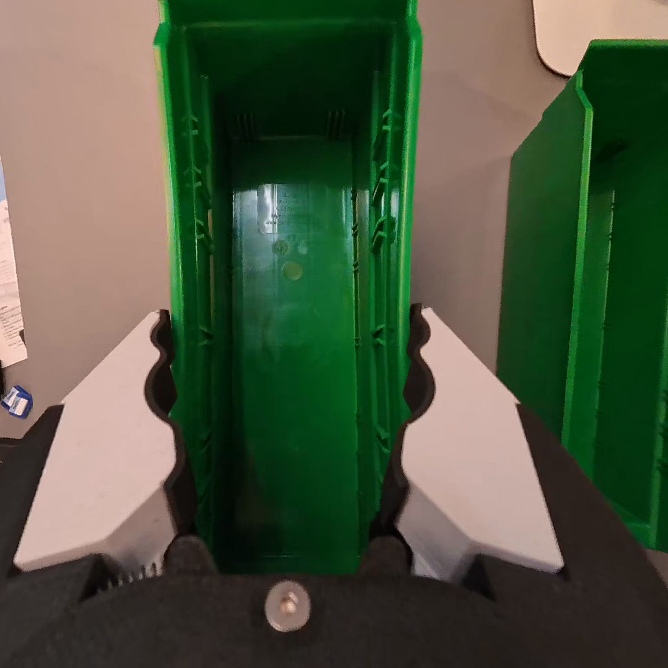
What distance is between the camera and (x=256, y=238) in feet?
0.713

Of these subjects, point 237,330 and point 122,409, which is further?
point 237,330

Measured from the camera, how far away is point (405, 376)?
138 millimetres

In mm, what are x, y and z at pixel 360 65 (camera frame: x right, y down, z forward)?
(12, -129, 188)

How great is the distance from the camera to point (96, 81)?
303 mm

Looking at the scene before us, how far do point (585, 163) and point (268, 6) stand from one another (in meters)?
0.176

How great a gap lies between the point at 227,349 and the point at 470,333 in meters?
0.207

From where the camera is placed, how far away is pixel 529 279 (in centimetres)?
27.4

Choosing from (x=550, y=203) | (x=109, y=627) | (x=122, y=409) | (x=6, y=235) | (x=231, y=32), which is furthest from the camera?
(x=6, y=235)

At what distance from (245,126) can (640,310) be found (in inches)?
11.66

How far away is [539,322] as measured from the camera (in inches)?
10.09

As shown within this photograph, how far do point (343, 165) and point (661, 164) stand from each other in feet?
0.731

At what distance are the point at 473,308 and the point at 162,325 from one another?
265 mm

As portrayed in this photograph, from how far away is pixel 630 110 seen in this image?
0.269 meters

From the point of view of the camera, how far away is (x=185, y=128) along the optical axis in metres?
0.151

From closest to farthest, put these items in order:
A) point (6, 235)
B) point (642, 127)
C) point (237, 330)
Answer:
point (237, 330)
point (642, 127)
point (6, 235)

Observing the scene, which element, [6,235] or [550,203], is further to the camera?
[6,235]

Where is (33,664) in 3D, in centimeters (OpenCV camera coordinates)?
(-3.5, 3.9, 3.9)

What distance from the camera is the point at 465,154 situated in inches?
12.59

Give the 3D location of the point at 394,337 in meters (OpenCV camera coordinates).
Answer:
(0.022, 0.002, 0.149)

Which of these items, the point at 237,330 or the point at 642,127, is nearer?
the point at 237,330

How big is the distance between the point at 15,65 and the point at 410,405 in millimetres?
430

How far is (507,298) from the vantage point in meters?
0.308
